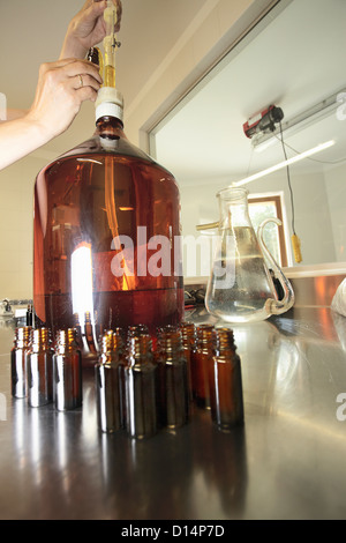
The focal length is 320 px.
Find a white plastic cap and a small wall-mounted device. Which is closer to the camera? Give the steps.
White plastic cap: pixel (108, 103), depth ≈ 59.5 cm
Small wall-mounted device: pixel (263, 121), depth ≈ 251.2 cm
Depths: 59.5 < 251.2
Closer: white plastic cap
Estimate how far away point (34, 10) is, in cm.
194.1
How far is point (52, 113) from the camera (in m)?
1.00
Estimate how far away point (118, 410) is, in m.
0.36
